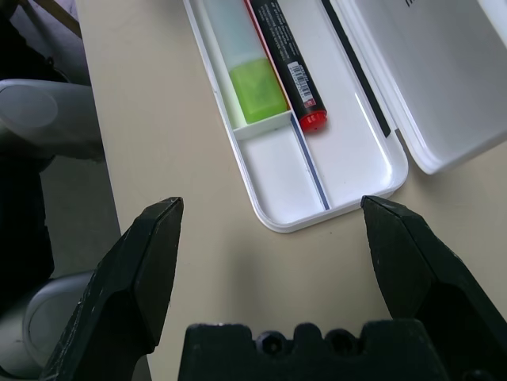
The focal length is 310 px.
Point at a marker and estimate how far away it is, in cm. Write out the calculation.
Position in the image: (289, 56)
Edge pixels: (275, 69), (302, 57)
Size in pixels = √((302 − 275)² + (69 − 57)²) = 30 px
Real size ≈ 1.7 cm
Distance from the camera = focal length × real size / size in pixels = 310 × 1.7 / 30 = 17.6 cm
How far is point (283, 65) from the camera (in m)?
0.19
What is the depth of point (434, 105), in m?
0.14
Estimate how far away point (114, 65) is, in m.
0.21
